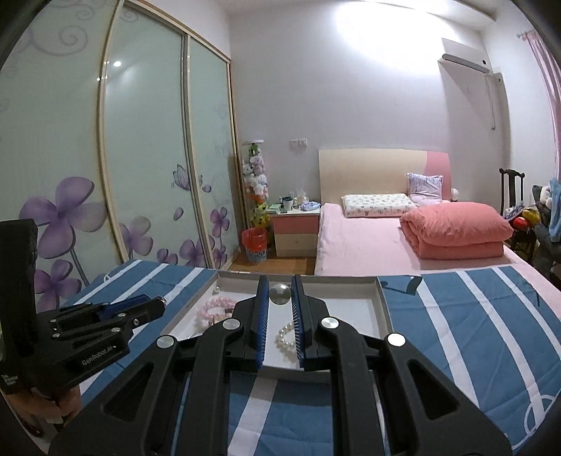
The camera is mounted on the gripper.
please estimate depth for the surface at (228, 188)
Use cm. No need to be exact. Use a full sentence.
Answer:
The photo places the surface at (228, 188) at a depth of 215cm.
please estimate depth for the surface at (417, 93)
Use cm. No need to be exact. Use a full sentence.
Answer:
The photo places the surface at (417, 93) at a depth of 165cm.
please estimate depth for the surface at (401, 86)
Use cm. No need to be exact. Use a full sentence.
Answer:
The photo places the surface at (401, 86) at a depth of 168cm.
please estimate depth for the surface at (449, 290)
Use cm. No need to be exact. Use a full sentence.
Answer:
The photo places the surface at (449, 290) at a depth of 33cm.
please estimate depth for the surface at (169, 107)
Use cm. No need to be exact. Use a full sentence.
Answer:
The photo places the surface at (169, 107) at a depth of 123cm.
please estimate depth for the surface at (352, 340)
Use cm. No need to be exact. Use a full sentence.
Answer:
The photo places the surface at (352, 340) at a depth of 6cm.
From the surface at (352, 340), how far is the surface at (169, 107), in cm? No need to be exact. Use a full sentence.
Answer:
The real-world distance between the surface at (352, 340) and the surface at (169, 107) is approximately 168cm.
